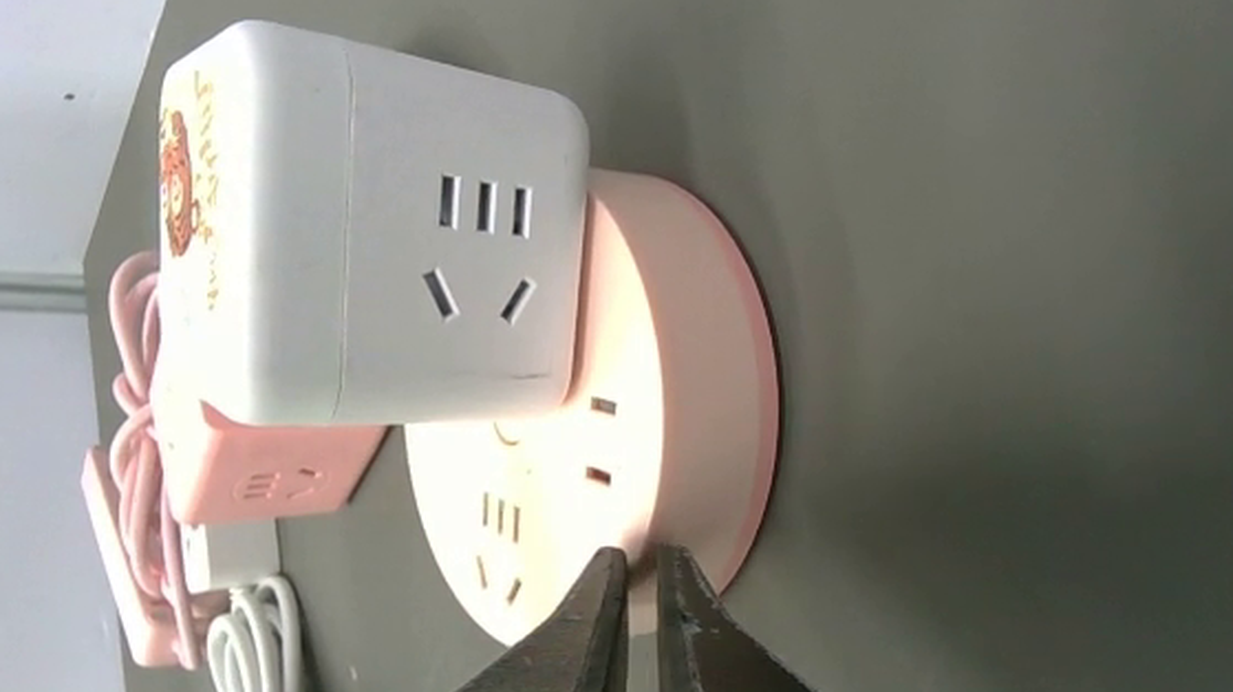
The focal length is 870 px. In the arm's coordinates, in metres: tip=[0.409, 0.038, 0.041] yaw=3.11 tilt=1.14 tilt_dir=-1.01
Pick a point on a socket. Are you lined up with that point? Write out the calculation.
Socket: at (658, 450)
Going straight down, the gripper lands at: (652, 564)
Gap right in the image ~ 0.003 m
Gap up in the image ~ 0.019 m
Image right, in the arm's axes = (cos(yaw), sin(yaw)) = (cos(3.11), sin(3.11)) = (-1.000, 0.032)
Image up, in the arm's axes = (-sin(yaw), cos(yaw)) = (-0.032, -1.000)
Move = gap right * image right + gap up * image up = 0.003 * (-1.000, 0.032) + 0.019 * (-0.032, -1.000) = (-0.004, -0.019) m
New position = tip + move = (0.409, 0.038) + (-0.004, -0.019) = (0.405, 0.019) m
Distance to move = sqrt((-0.004)**2 + (-0.019)**2) = 0.019 m
Lined up (within 0.02 m)? 0.019 < 0.02, so yes
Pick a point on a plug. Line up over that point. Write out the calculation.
Plug: at (373, 203)
Going straight down, the gripper lands at: (652, 564)
Gap right in the image ~ -0.012 m
Gap up in the image ~ 0.057 m
Image right, in the arm's axes = (cos(yaw), sin(yaw)) = (cos(3.11), sin(3.11)) = (-1.000, 0.032)
Image up, in the arm's axes = (-sin(yaw), cos(yaw)) = (-0.032, -1.000)
Move = gap right * image right + gap up * image up = -0.012 * (-1.000, 0.032) + 0.057 * (-0.032, -1.000) = (0.010, -0.057) m
New position = tip + move = (0.409, 0.038) + (0.010, -0.057) = (0.419, -0.019) m
Distance to move = sqrt(0.010**2 + (-0.057)**2) = 0.058 m
Lined up before the move (within 0.02 m)? 0.058 >= 0.02, so no
